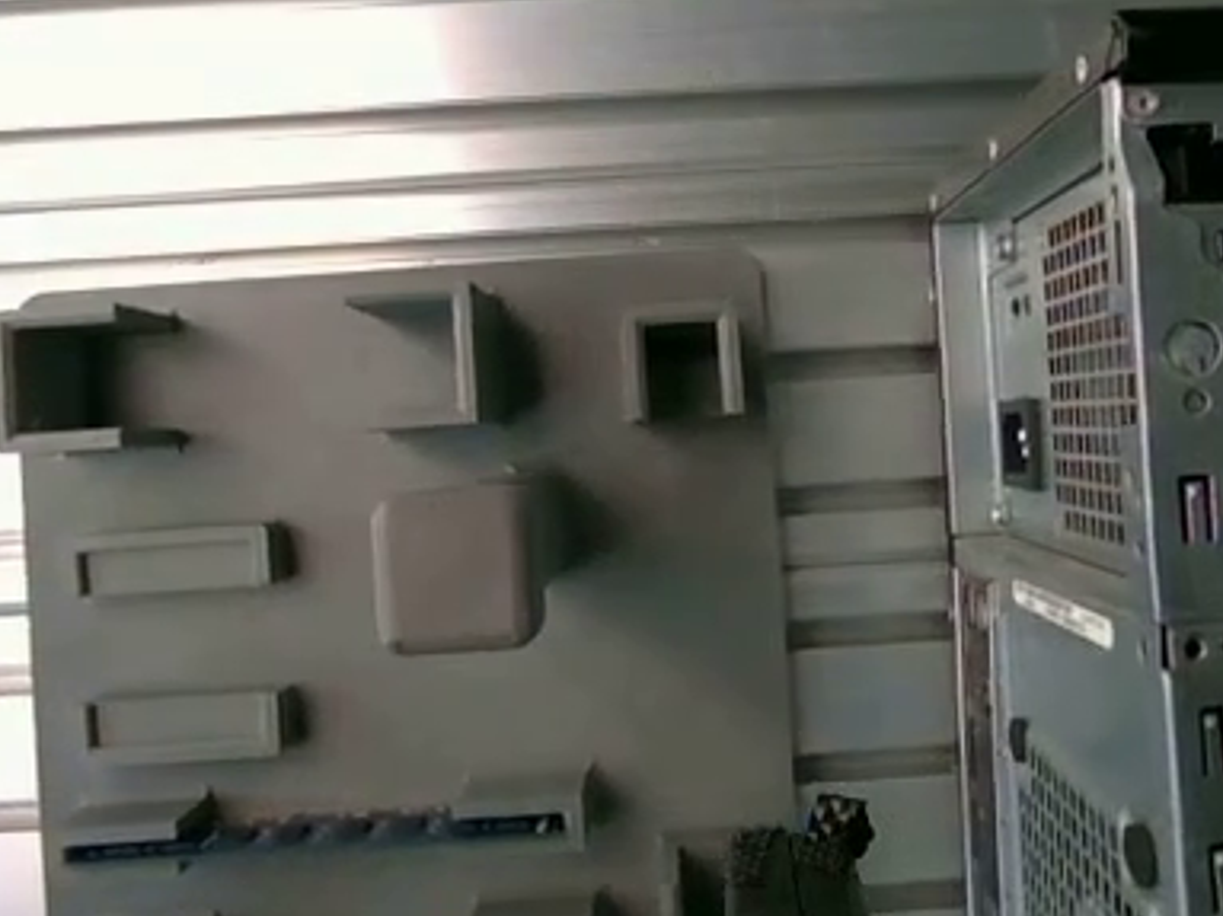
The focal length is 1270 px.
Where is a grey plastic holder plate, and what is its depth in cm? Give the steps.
Position in the image: (199, 572)
Opposite edges: (32, 654), (784, 604)
Apparent size = sqrt((784 - 32)^2 + (654 - 604)^2) = 754 px
True size: about 21.8 cm
Depth = focal length * true size / apparent size = 1270 * 21.8 / 754 = 36.7 cm
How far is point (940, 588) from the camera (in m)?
0.376
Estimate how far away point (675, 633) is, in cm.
36.8
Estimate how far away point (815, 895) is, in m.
0.143
